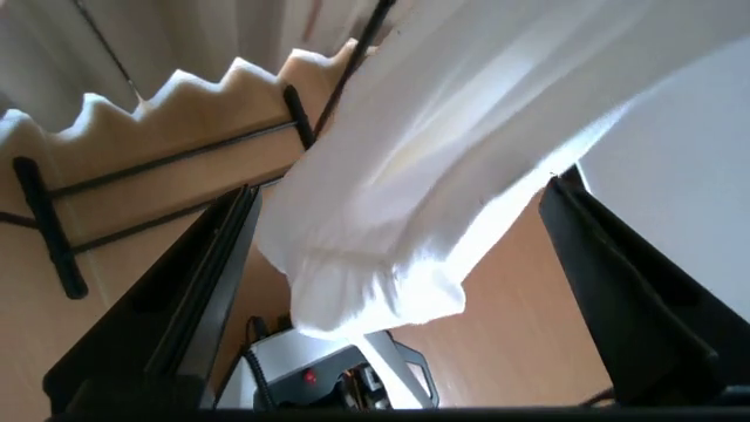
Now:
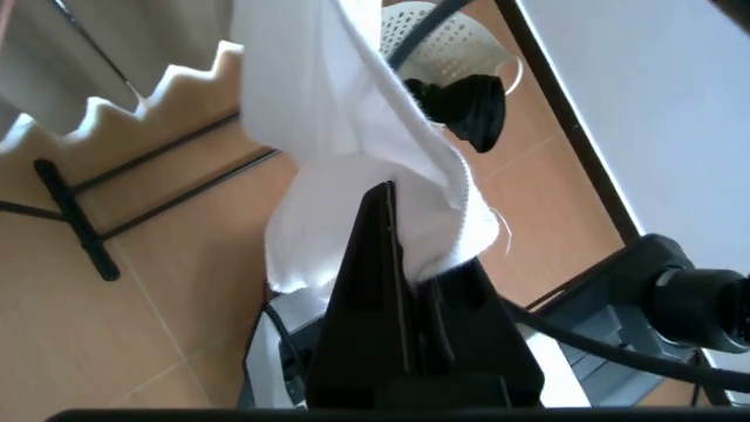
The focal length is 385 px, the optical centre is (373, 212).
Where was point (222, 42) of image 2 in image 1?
[237, 58]
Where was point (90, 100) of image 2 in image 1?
[87, 96]
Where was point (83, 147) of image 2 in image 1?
[72, 148]
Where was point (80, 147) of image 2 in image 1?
[68, 147]
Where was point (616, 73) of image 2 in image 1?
[629, 145]
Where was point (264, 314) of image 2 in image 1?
[242, 359]
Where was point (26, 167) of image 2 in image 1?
[5, 164]
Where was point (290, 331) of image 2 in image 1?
[268, 381]
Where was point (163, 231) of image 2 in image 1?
[144, 250]
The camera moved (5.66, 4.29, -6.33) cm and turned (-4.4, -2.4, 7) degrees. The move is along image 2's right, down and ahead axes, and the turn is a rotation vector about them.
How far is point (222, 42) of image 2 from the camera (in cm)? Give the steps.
Match in image 1: (237, 58)
Lens distortion: small
With the camera's turn undone = (237, 58) rotated by (4.4, 2.4, -7) degrees = (231, 43)
Parallax in x = 231 - 222 = 9 px, too small to triangulate
Depth ≈ 127.9 cm
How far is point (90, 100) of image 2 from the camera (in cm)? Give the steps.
Match in image 1: (87, 96)
Lens distortion: small
With the camera's turn undone = (87, 96) rotated by (4.4, 2.4, -7) degrees = (92, 102)
Parallax in x = 92 - 90 = 2 px, too small to triangulate
Depth ≈ 117.0 cm
